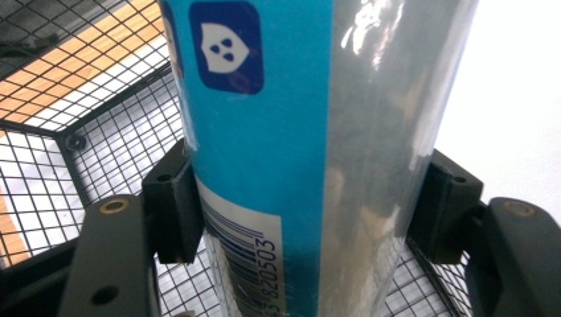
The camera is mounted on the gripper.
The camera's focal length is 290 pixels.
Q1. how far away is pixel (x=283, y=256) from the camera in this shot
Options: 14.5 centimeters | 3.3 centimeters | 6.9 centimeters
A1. 6.9 centimeters

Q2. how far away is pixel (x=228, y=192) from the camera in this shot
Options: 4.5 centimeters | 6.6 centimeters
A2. 6.6 centimeters

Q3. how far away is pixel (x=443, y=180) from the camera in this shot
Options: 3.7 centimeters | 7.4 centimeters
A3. 7.4 centimeters

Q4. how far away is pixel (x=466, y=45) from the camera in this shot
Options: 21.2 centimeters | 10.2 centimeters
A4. 21.2 centimeters

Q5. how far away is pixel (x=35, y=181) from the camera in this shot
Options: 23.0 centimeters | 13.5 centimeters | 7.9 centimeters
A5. 23.0 centimeters

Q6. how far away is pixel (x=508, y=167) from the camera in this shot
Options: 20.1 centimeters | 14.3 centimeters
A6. 20.1 centimeters

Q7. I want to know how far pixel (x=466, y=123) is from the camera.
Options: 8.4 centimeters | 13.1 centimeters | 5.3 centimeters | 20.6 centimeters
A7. 20.6 centimeters

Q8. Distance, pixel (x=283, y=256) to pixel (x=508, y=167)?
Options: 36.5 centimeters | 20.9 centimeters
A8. 20.9 centimeters

